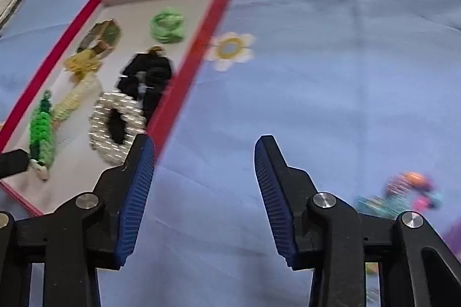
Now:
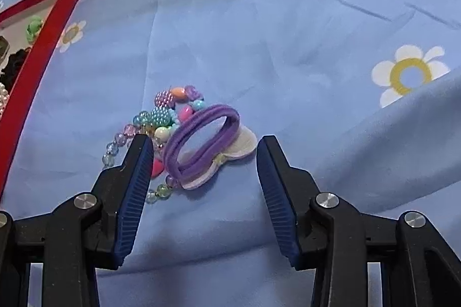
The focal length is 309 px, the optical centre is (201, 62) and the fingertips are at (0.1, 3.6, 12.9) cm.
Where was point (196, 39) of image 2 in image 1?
[426, 110]
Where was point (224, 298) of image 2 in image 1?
out of view
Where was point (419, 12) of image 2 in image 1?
out of view
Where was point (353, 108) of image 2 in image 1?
out of view
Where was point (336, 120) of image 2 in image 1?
out of view
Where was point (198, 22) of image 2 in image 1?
[425, 87]
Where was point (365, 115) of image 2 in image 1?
out of view
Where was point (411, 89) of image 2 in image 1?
out of view
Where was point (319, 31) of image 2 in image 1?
out of view
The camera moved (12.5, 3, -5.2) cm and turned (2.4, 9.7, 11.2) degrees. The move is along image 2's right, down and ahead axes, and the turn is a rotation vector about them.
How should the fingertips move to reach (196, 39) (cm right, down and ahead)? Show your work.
Same point in image 1: (426, 110)
Lens distortion: too large to triangulate
Depth by eye ≈ 23.7 cm
Right of the camera = (x - centre x) × depth / focal length = (196 - 201) × 23.7 / 309 = -0.4 cm
Down from the camera = (y - centre y) × depth / focal length = (39 - 62) × 23.7 / 309 = -1.8 cm
From the fingertips = (right, down, depth) - fingertips = (-0.4, -1.8, 23.7) - (0.1, 3.6, 12.9) = (-0.5, -5.4, 10.8) cm
Would closing now pinch that exact spot? no
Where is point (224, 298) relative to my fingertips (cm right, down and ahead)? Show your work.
Same point in image 1: out of view, so can't triangulate
Depth by eye ≈ 11.4 cm
Right of the camera ≈ 1.1 cm
Down from the camera ≈ 11.1 cm
From the fingertips = (right, down, depth) - fingertips = (1.1, 11.1, 11.4) - (0.1, 3.6, 12.9) = (1.0, 7.5, -1.5) cm
Would closing now pinch that exact spot? no
